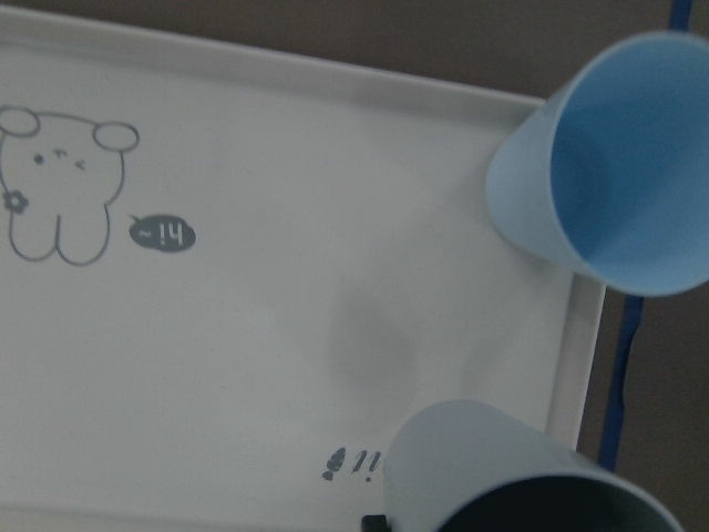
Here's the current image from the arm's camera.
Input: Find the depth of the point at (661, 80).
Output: 178 mm
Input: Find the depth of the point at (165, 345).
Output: 236 mm
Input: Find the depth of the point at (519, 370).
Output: 251 mm
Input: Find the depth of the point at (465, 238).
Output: 243 mm
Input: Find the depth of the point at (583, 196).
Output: 237 mm
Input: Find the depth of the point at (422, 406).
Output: 249 mm
